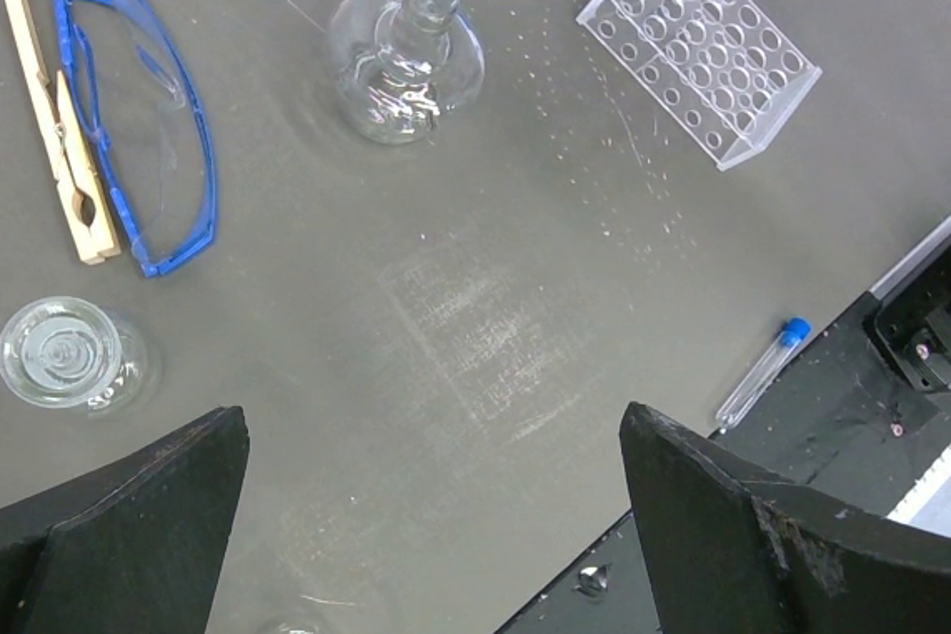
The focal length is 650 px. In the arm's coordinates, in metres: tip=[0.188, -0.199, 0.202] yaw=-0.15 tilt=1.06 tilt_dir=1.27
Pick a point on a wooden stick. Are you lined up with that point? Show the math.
Wooden stick: at (60, 130)
Spot straight below the gripper: (336, 435)
Gap right in the image: about -0.134 m
Gap up in the image: about 0.138 m
Image right, in the arm's axes = (cos(yaw), sin(yaw)) = (cos(-0.15), sin(-0.15)) = (0.989, -0.149)
Image up, in the arm's axes = (-sin(yaw), cos(yaw)) = (0.149, 0.989)
Move = gap right * image right + gap up * image up = -0.134 * (0.989, -0.149) + 0.138 * (0.149, 0.989) = (-0.112, 0.156) m
Target = tip + move = (0.188, -0.199) + (-0.112, 0.156) = (0.076, -0.043) m
Distance to move = sqrt((-0.112)^2 + 0.156^2) = 0.192 m
Lined up (within 0.02 m)? 0.192 >= 0.02, so no
